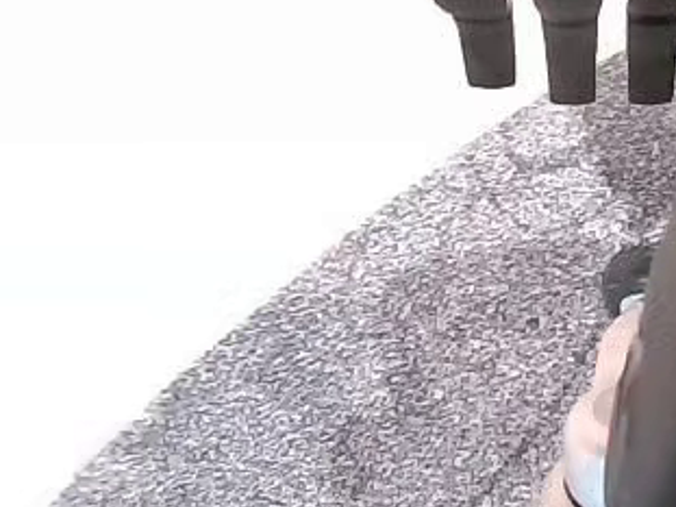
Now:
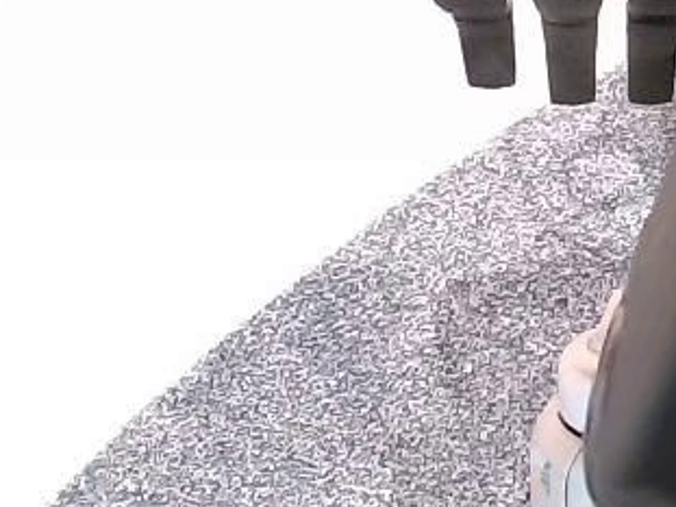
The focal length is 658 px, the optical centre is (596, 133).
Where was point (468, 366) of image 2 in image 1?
[438, 393]
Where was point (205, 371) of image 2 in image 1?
[159, 412]
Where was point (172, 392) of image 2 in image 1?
[126, 436]
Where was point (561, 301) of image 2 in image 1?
[533, 321]
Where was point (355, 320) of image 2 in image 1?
[317, 352]
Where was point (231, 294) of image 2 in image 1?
[182, 331]
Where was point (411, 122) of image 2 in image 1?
[366, 141]
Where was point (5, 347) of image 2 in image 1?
out of view
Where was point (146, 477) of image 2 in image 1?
out of view
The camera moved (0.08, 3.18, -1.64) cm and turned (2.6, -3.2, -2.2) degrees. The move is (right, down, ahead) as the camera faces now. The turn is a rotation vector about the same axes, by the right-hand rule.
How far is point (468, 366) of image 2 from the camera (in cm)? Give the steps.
Same point in image 1: (438, 393)
Lens distortion: small
Corrected for the turn = (438, 393) rotated by (-2.6, 3.2, 2.2) degrees = (463, 419)
Parallax in y = 419 - 366 = 53 px
Pixels from centre = 419 - 133 = 286 px
Depth = (focal length * move down - pixels from centre * move ahead) / parallax = (658 * 3.18 - 286 * (-1.64)) / 53 = (2092.44 - (-469.04)) / 53 = 2561.48 / 53 = 48.3 cm
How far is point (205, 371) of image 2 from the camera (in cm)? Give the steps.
Same point in image 1: (159, 412)
Lens distortion: small
Corrected for the turn = (159, 412) rotated by (-2.6, 3.2, 2.2) degrees = (192, 421)
Parallax in y = 421 - 371 = 50 px
Pixels from centre = 421 - 133 = 288 px
Depth = (focal length * move down - pixels from centre * move ahead) / parallax = (658 * 3.18 - 288 * (-1.64)) / 50 = (2092.44 - (-472.32)) / 50 = 2564.76 / 50 = 51.3 cm
